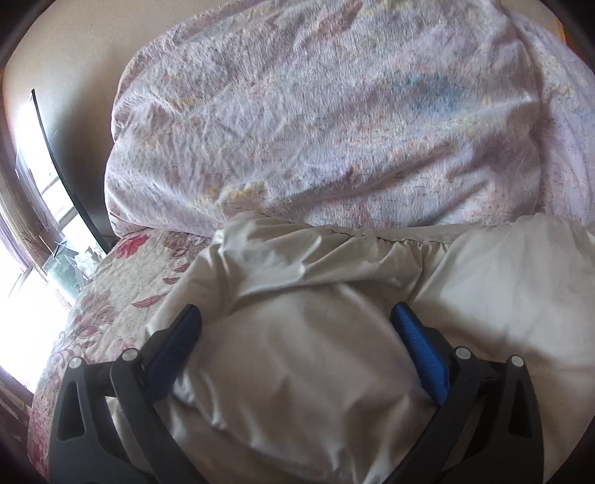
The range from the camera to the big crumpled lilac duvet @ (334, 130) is 17.2 cm.
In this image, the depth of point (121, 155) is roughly 24.7 cm.
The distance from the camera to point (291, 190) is 18.4 cm.
